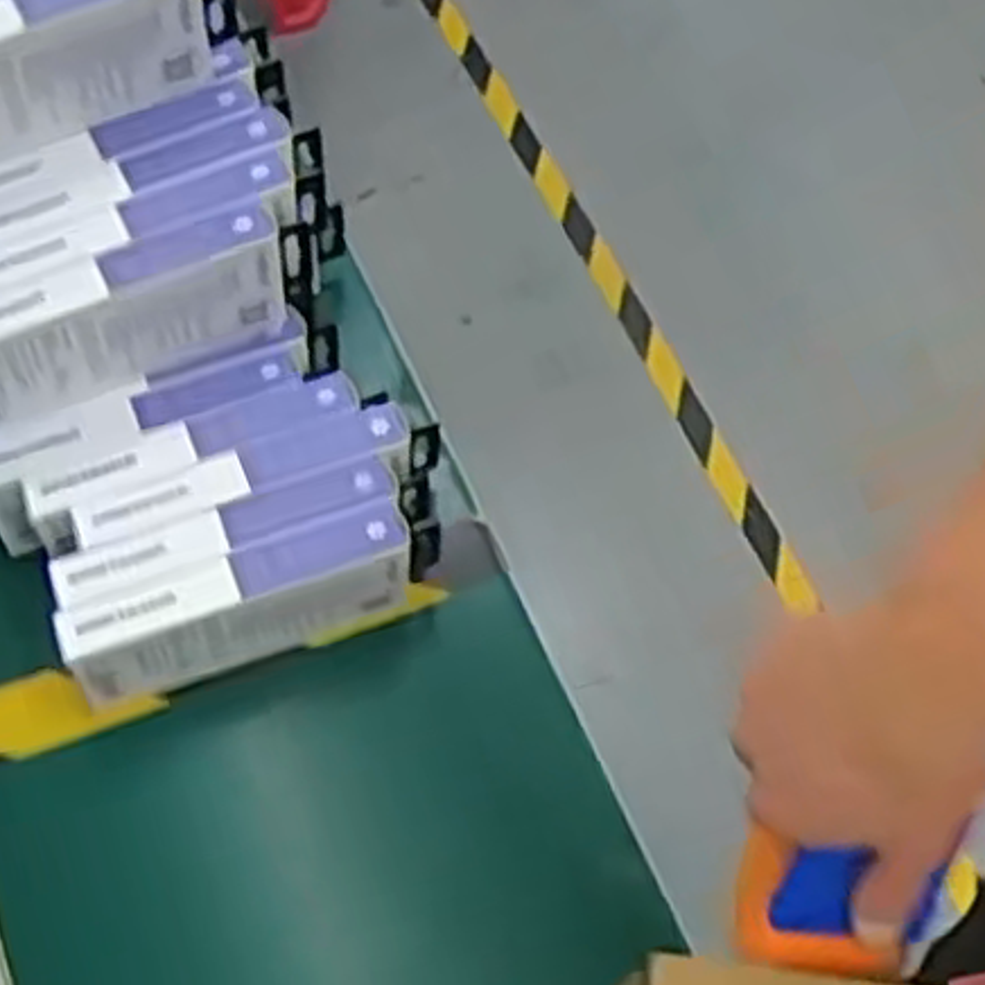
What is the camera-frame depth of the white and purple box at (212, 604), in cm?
70.7
